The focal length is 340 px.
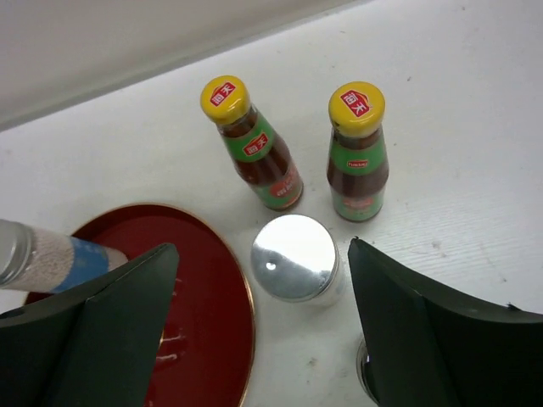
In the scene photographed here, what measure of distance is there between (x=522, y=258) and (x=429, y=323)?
1.051 feet

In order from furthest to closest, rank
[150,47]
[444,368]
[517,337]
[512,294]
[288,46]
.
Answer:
[150,47]
[288,46]
[512,294]
[444,368]
[517,337]

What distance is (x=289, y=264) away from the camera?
0.714 feet

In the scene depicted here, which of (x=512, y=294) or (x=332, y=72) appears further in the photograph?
(x=332, y=72)

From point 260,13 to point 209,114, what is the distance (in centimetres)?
34.3

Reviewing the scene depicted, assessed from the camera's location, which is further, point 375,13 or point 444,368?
point 375,13

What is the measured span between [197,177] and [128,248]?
124 millimetres

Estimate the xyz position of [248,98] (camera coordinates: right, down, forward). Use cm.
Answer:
(-1.7, -7.4, 22.8)

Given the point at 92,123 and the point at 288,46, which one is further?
the point at 92,123

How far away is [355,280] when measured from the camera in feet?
0.449

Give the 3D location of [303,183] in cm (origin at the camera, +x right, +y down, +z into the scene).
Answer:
(3.5, -2.6, 38.4)

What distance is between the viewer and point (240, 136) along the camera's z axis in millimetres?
246

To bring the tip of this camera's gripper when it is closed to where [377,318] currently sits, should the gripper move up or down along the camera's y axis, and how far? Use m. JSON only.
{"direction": "down", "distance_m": 0.017}

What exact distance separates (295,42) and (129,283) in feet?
1.471

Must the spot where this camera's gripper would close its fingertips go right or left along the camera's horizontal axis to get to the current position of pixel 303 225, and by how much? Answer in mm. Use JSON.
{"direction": "right", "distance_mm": 25}

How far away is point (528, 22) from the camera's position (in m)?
0.392

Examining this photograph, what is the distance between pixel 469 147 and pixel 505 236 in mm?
101

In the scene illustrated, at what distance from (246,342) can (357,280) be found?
0.249 meters

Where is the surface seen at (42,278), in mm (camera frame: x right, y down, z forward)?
(-209, 65, 299)

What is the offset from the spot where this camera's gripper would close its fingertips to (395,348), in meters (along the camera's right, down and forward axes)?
(0.039, 0.020, -0.056)

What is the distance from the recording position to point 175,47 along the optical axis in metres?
0.514

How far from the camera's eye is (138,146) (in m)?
0.472

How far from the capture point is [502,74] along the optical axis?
0.378 metres

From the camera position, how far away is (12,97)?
0.538 meters

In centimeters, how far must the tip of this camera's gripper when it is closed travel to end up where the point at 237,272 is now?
23.4

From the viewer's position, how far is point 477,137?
1.189 ft

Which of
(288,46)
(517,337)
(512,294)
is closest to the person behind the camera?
(517,337)
